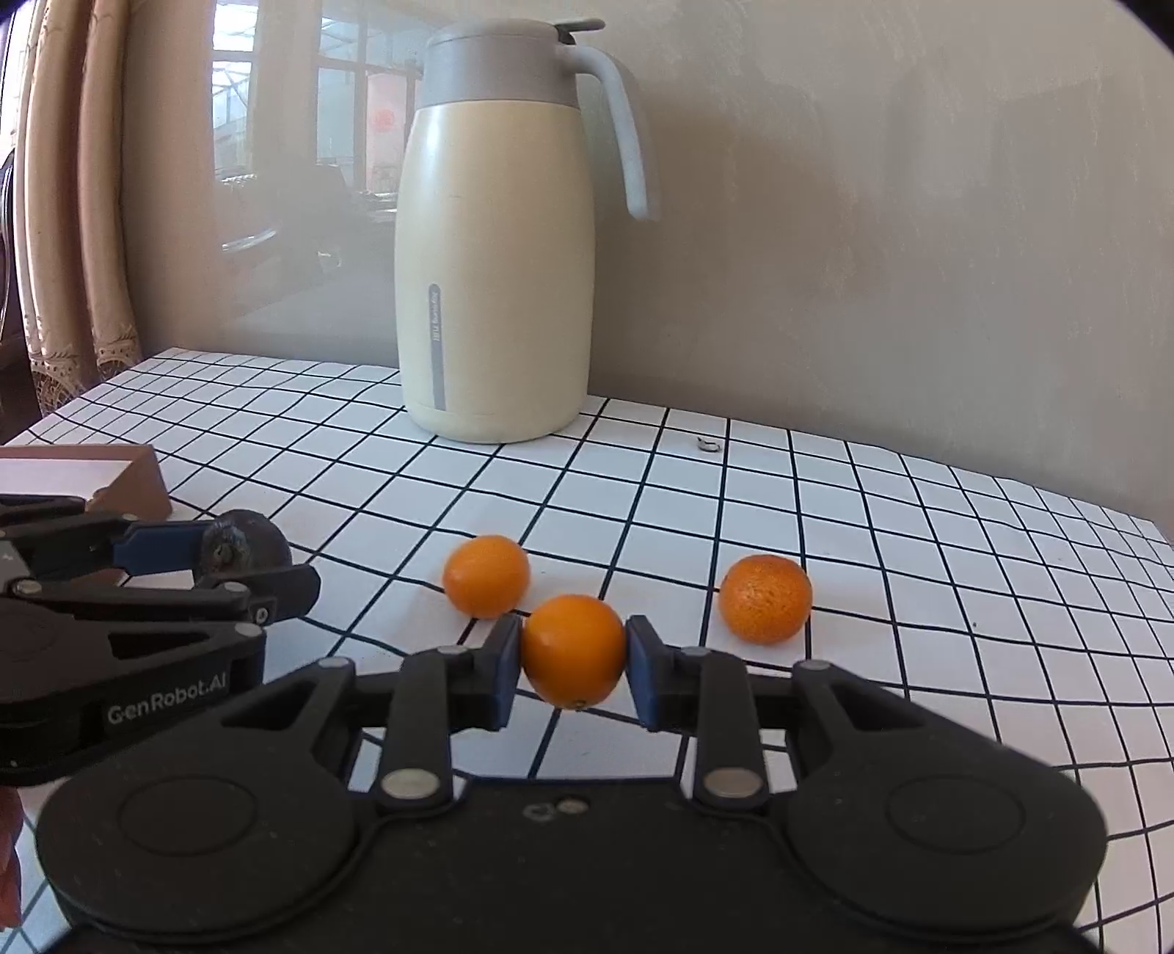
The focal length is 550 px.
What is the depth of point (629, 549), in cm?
27.0
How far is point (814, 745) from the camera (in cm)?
7.0
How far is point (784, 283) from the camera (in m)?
0.361
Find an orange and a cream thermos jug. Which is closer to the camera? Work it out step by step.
Orange: pixel (572, 641), depth: about 12.9 cm
Cream thermos jug: pixel (495, 220), depth: about 27.5 cm
Compare the depths: 12.9 < 27.5
Answer: orange
